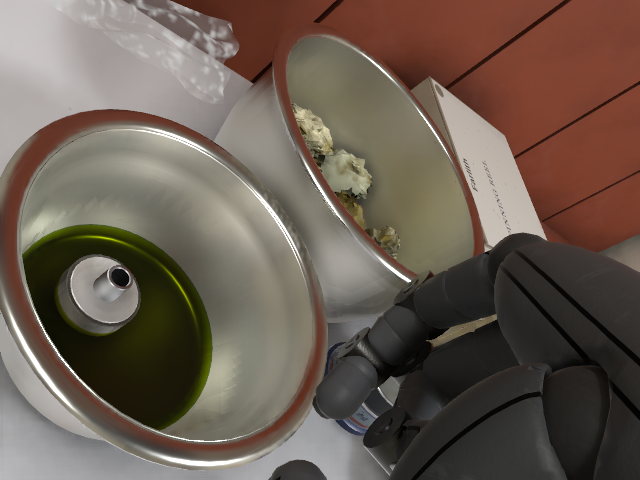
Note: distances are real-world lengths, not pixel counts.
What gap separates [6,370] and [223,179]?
10.2 centimetres

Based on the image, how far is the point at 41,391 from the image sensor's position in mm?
177

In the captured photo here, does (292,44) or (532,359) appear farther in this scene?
(292,44)

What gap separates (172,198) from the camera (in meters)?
0.24

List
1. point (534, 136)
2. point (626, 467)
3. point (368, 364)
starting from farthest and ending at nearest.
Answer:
1. point (534, 136)
2. point (368, 364)
3. point (626, 467)

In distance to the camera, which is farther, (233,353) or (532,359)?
(233,353)

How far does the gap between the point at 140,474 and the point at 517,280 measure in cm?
16.4

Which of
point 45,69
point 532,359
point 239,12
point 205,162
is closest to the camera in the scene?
point 532,359

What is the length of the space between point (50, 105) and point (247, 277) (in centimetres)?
11.5

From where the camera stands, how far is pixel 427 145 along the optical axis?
36.5 centimetres

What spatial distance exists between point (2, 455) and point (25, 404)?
17 mm

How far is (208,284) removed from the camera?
25.4cm

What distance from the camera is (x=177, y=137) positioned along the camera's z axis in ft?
0.72

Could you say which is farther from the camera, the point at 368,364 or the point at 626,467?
the point at 368,364

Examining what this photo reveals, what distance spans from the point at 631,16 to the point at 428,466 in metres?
0.51

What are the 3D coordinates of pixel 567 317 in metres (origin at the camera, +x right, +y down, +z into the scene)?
(0.036, 0.011, 0.086)

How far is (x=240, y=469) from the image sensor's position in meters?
0.24

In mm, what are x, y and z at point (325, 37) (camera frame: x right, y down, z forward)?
(3, -106, 311)

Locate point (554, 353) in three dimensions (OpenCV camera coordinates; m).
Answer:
(0.034, 0.016, 0.085)

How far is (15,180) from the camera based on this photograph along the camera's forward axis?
162 millimetres

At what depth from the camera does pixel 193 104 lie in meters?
0.33

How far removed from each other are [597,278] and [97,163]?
16.9 centimetres

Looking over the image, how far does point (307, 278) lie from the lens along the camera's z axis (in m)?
0.24
